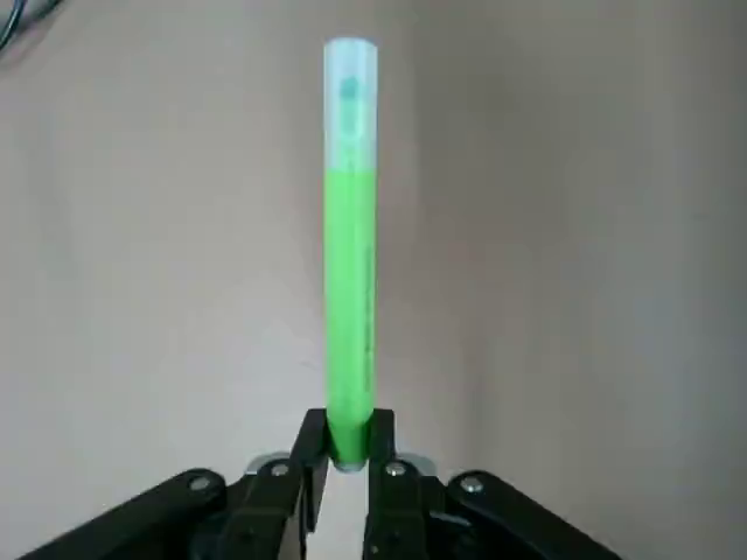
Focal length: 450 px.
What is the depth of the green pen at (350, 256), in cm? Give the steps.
Actual size ≈ 12.7 cm
Opposite edges: (350, 37), (350, 470)
Size in the image = 470 - 37 = 433 px
Depth = focal length * actual size / size in the image = 450 * 12.7 / 433 = 13.2 cm
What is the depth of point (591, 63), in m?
0.312
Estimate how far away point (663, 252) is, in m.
0.324
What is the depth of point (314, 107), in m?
0.319
